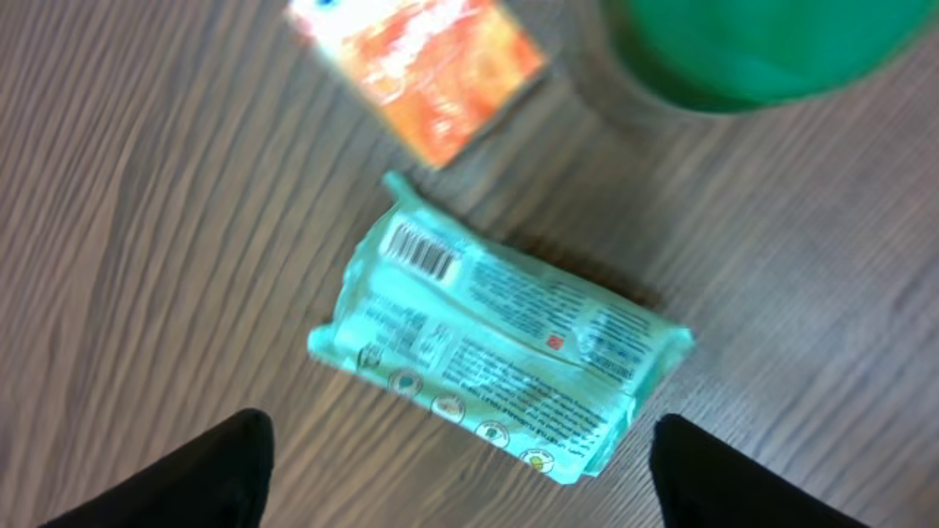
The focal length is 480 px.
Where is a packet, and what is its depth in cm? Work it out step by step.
Position in the image: (523, 352)
Endpoints: (350, 262), (639, 410)
Apparent span = √((639 - 350)² + (410 - 262)²) = 325 px
True span ≈ 12.1 cm
Depth = focal length × true span / apparent span = 480 × 12.1 / 325 = 17.9 cm
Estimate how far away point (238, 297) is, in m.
0.204
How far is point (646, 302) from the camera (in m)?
0.194
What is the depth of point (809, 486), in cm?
20.8
